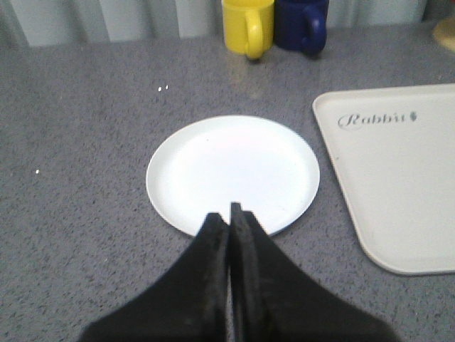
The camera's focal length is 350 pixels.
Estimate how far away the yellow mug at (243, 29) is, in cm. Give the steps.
Physical size ≈ 8.3 cm
Edge pixels: (224, 29), (272, 29)
Apparent size = 272 - 224 = 48 px
Depth = focal length × physical size / apparent size = 350 × 8.3 / 48 = 60.5 cm
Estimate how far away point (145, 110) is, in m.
0.496
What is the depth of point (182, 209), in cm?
35.7
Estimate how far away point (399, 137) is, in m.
0.419
